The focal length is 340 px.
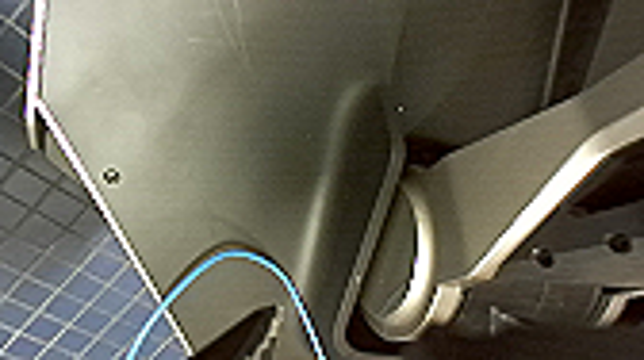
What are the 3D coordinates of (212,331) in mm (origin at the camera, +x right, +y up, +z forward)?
(-82, -112, 270)

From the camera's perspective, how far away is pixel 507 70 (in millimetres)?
322

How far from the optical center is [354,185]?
9.81 inches

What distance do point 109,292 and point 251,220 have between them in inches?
18.65

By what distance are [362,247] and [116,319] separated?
1.844ft

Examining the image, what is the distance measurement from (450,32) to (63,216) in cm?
57.6

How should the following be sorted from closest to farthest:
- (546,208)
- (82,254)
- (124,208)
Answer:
1. (546,208)
2. (124,208)
3. (82,254)

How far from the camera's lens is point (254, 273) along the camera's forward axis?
266 millimetres

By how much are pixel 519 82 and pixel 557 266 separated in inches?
8.97

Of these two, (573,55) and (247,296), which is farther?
(573,55)

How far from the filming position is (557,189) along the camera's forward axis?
0.522 feet

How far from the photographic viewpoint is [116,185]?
224 millimetres

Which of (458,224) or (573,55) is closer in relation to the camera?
(458,224)

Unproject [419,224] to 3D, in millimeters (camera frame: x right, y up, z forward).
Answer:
(63, -21, 212)

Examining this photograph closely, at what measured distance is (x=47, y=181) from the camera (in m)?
0.494

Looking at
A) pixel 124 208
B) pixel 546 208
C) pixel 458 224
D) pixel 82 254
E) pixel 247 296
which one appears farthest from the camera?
pixel 82 254

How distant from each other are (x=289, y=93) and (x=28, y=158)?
17.73 inches

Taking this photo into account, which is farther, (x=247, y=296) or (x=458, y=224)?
(x=247, y=296)

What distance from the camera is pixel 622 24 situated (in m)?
0.312

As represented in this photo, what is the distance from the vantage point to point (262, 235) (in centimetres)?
26.1

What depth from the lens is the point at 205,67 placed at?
0.732 feet

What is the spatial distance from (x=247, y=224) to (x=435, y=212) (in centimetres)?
13.3

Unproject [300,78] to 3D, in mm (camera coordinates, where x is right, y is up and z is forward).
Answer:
(-12, 79, 242)
